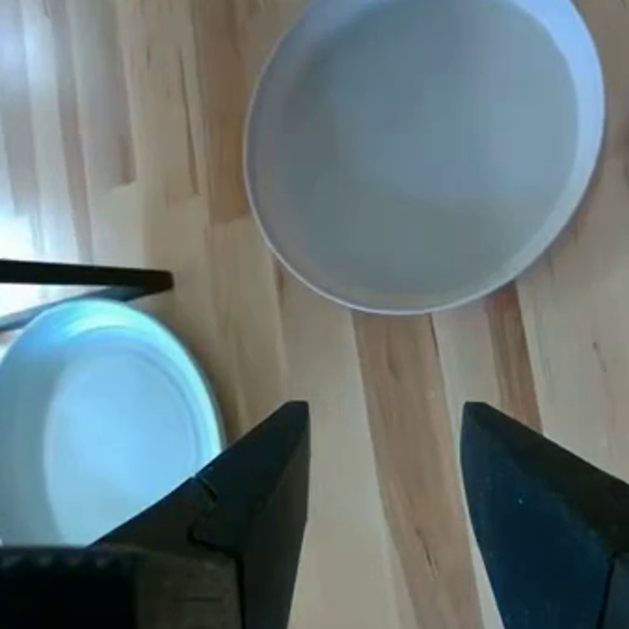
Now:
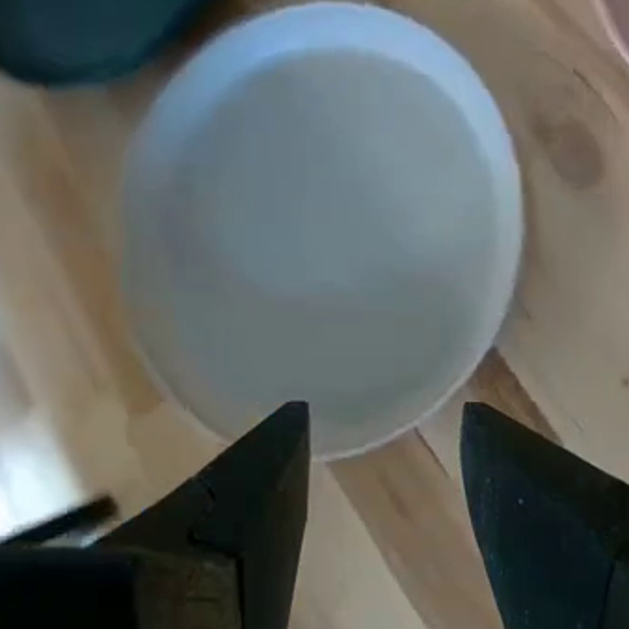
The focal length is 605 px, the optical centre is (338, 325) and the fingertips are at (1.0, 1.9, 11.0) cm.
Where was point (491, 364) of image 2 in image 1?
[507, 292]
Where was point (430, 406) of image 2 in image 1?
[447, 303]
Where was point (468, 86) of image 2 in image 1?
[589, 77]
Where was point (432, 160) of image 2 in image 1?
[535, 125]
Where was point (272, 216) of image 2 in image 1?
[389, 118]
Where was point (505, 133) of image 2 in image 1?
[600, 127]
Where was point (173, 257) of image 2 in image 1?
[297, 115]
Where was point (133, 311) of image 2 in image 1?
[248, 141]
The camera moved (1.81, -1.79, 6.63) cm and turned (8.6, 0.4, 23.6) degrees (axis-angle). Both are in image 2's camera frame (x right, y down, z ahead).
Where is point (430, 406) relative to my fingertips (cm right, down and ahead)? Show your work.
Match in image 1: (447, 303)
Lens distortion: small
Corrected for the turn = (447, 303) rotated by (-8.6, -0.4, -23.6) degrees = (443, 350)
Shift in y = 350 - 406 = -56 px
Pixels from centre = 350 - 325 = 25 px
Depth = (focal length * move down - pixels from centre * move ahead) / shift = (605 * (-1.79) - 25 * 6.63) / (-56) = (-1082.95 - 165.75) / (-56) = -1248.7 / (-56) = 22.3 cm
Right of the camera = (x - centre x) * depth / focal length = (430 - 338) * 22.3 / 605 = 3.4 cm
Down from the camera = (y - centre y) * depth / focal length = (406 - 325) * 22.3 / 605 = 3.0 cm
Offset = (right, down, depth) - fingertips = (3.4, 3.0, 22.3) - (1.0, 1.9, 11.0) = (2.4, 1.1, 11.3) cm
Between the fingers? no
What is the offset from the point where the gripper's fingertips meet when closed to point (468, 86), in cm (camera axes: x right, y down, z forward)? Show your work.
Match in image 1: (589, 77)
Lens distortion: small
Corrected for the turn = (589, 77) rotated by (-8.6, -0.4, -23.6) degrees = (475, 103)
Shift in y = 103 - 86 = 17 px
Pixels from centre = 103 - 325 = -222 px
Depth = (focal length * move down - pixels from centre * move ahead) / shift = (605 * (-1.79) - (-222) * 6.63) / 17 = (-1082.95 - (-1471.86)) / 17 = 388.91 / 17 = 22.9 cm
Right of the camera = (x - centre x) * depth / focal length = (468 - 338) * 22.9 / 605 = 4.9 cm
Down from the camera = (y - centre y) * depth / focal length = (86 - 325) * 22.9 / 605 = -9.0 cm
Offset = (right, down, depth) - fingertips = (4.9, -9.0, 22.9) - (1.0, 1.9, 11.0) = (3.9, -10.9, 11.9) cm
Between the fingers? no
